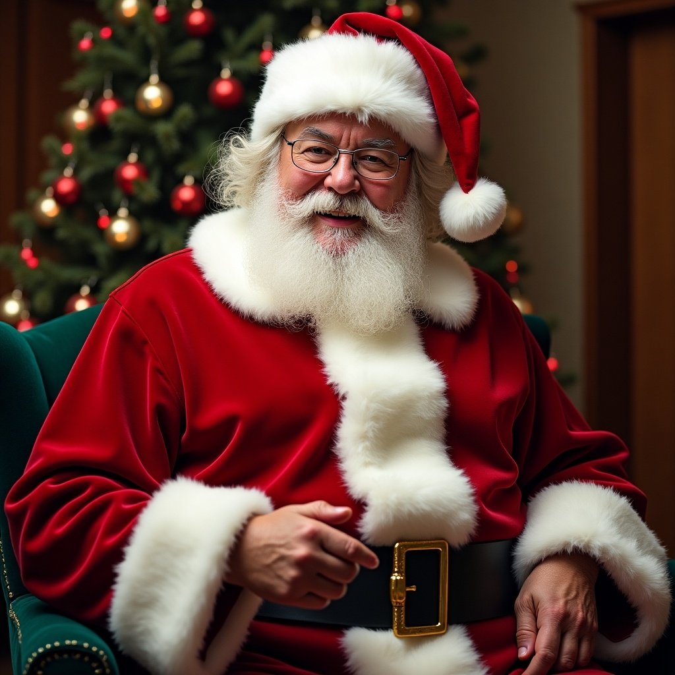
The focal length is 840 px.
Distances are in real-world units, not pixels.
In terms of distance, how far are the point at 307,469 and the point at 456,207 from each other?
64 centimetres

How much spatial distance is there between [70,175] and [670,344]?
9.21ft

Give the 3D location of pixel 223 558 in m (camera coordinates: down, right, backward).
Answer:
(0.35, -0.18, -1.32)

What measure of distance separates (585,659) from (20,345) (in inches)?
48.5

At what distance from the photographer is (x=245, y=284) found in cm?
170

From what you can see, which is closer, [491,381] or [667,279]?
[491,381]

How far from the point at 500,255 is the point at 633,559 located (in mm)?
1818

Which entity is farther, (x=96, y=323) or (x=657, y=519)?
(x=657, y=519)

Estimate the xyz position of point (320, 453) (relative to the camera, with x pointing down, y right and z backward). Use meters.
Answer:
(0.21, -0.03, -1.56)

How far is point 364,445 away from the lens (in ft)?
5.08

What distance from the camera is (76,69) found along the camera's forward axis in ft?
12.6

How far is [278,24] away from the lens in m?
3.09

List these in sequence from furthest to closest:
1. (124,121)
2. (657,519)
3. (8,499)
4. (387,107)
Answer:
1. (657,519)
2. (124,121)
3. (387,107)
4. (8,499)

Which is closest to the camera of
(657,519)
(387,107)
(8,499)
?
(8,499)

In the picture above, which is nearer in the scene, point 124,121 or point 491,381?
point 491,381

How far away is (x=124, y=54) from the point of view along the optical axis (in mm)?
2975

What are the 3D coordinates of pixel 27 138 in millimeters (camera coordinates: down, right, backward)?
(-881, -1375, -3725)

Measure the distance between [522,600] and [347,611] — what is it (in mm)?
374

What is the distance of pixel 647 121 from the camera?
4.07 metres

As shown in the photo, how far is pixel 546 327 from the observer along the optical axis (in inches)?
88.5

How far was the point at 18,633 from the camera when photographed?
1386 millimetres

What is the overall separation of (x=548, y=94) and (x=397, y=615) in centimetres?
340

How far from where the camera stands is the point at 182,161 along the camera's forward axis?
2.98 m
